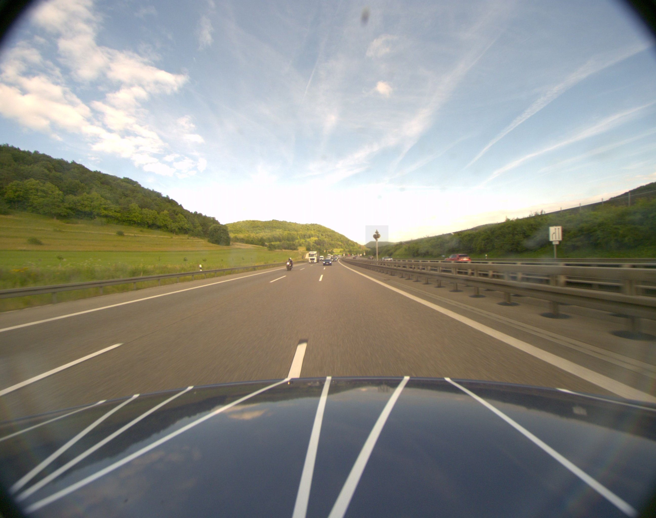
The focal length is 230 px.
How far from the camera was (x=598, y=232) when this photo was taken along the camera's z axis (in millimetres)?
23457

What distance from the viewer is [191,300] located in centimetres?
994

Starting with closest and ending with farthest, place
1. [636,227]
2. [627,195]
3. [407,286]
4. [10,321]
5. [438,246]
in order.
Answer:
[10,321] → [407,286] → [636,227] → [627,195] → [438,246]

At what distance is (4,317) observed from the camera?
7.68 metres

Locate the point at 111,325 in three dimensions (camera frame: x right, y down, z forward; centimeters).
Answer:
(-595, 175, 629)

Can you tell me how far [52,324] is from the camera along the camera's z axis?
258 inches

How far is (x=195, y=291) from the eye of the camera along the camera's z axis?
12.9 metres

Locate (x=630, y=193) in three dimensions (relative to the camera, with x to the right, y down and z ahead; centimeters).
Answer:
(3418, -767, 2613)

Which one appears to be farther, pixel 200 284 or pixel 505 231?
pixel 505 231

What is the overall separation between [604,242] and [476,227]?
115 feet

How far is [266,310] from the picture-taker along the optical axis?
7.70 meters

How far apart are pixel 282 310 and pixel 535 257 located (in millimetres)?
36035

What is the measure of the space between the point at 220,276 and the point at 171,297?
14.0 metres

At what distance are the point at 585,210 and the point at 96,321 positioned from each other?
5161 cm

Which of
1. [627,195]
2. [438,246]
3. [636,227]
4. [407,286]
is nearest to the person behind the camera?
[407,286]

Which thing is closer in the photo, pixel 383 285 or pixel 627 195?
pixel 383 285

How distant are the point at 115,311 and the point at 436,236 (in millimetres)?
74867

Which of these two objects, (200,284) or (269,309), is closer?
(269,309)

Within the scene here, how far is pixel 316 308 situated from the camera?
7678mm

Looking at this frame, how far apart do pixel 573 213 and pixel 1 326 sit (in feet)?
179

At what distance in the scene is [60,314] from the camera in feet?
26.2

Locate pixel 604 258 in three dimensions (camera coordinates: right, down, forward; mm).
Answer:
(26915, -266, 22551)

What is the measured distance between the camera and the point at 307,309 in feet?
24.8
